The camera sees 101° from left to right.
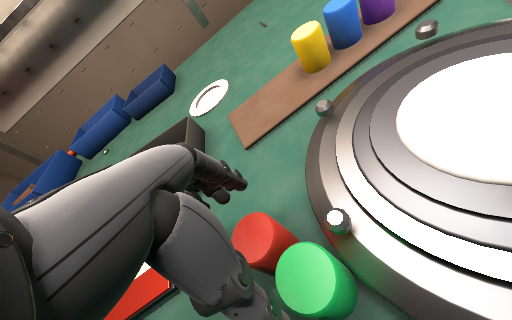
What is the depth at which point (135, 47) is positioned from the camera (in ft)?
6.029

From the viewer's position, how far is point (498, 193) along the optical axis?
0.125 metres

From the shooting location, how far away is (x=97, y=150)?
2.591ft

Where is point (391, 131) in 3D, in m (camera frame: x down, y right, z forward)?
(-0.024, 0.116, 0.182)

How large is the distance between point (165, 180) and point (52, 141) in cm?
276.1

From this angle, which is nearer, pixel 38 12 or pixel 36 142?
pixel 38 12

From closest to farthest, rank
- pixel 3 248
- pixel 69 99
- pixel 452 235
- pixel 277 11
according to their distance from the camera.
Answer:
pixel 3 248 → pixel 452 235 → pixel 277 11 → pixel 69 99

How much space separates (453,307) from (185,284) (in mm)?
152

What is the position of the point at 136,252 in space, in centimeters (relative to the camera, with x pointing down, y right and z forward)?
(2.7, -3.5, 6.3)

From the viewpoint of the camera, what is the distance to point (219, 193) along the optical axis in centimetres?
20.8

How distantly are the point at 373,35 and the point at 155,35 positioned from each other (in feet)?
6.702

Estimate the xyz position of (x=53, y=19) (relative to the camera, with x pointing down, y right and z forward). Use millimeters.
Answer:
(-587, -846, 887)

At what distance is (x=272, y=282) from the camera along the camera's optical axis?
0.689 feet

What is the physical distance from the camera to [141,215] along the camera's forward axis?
0.068m

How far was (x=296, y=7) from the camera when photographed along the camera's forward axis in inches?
22.20

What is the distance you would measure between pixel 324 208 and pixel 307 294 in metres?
0.081

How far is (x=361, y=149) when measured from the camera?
19.3cm

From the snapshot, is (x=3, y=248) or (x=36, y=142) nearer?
(x=3, y=248)

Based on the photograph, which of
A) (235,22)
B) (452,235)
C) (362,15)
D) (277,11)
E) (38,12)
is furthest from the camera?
(38,12)

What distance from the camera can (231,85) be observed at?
1.674 ft

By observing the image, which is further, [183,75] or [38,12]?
[38,12]

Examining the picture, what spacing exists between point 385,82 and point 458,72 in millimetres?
58
